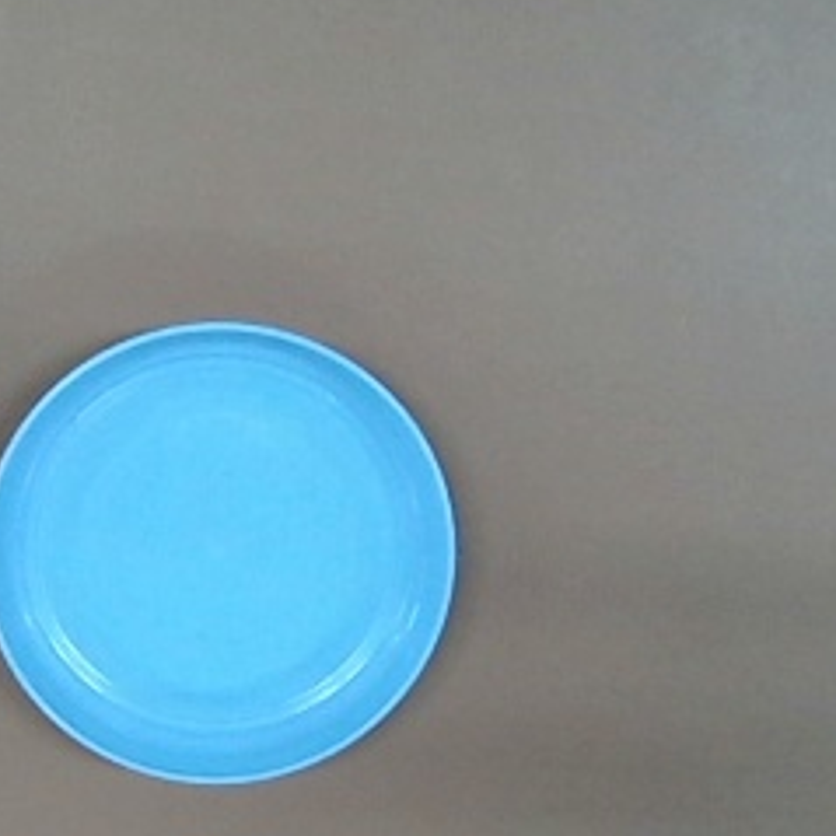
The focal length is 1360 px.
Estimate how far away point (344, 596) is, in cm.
59.0
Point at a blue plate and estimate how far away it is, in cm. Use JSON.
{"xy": [218, 533], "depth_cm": 58.2}
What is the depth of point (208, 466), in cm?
57.5
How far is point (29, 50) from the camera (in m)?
0.53
